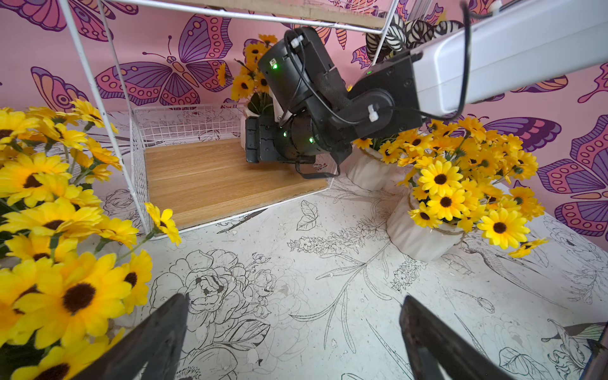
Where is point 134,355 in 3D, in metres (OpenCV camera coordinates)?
(-0.047, 0.047, 0.063)

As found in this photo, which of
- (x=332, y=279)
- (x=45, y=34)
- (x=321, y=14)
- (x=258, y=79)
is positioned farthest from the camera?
(x=45, y=34)

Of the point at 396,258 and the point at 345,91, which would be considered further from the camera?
the point at 396,258

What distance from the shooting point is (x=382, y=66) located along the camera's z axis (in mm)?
202

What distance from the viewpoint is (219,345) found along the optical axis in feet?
0.699

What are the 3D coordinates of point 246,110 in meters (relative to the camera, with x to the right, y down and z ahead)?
(-0.075, -0.111, 0.335)

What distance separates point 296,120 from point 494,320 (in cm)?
35.9

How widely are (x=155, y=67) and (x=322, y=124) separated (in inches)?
18.14

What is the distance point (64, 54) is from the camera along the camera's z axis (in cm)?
41.4

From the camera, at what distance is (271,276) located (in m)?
0.272

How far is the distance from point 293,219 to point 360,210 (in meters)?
0.129

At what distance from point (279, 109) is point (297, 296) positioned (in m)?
0.223

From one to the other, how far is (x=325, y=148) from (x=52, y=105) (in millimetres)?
594

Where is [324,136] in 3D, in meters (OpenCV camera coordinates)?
(0.035, -0.055, 0.250)

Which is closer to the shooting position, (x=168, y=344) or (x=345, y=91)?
(x=168, y=344)

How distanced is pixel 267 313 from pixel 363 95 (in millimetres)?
243

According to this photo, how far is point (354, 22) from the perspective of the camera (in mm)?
221

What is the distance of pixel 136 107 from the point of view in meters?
0.511

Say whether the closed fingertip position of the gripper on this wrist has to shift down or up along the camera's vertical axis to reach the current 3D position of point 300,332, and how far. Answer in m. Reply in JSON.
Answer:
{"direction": "down", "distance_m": 0.101}

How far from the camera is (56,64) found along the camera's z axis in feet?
1.365

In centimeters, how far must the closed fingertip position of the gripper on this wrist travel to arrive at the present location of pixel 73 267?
10.7

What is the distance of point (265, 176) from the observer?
1.264 ft

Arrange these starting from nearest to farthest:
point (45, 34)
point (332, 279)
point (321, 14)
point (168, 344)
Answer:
point (168, 344), point (321, 14), point (332, 279), point (45, 34)

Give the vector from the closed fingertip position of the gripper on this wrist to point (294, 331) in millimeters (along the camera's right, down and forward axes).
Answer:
(0, 99, 138)

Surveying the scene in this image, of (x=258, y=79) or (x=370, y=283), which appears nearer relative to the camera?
(x=370, y=283)

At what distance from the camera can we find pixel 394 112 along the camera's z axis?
7.96 inches

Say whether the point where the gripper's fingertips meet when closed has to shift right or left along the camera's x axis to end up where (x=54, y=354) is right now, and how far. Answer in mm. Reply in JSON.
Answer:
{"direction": "left", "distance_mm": 101}
